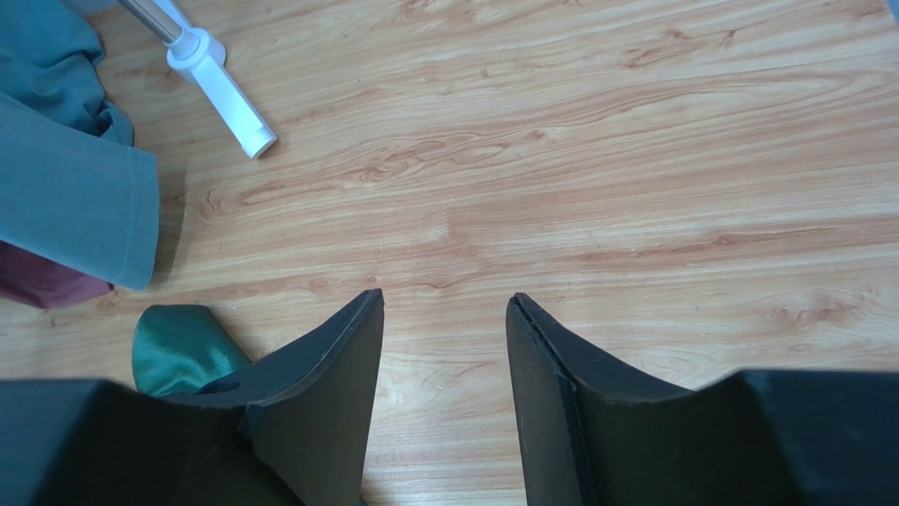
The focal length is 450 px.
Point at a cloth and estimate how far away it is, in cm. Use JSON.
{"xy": [185, 352], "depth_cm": 35.5}
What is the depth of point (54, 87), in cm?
51.8
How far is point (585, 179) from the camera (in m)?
0.352
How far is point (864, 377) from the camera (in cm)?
3.4
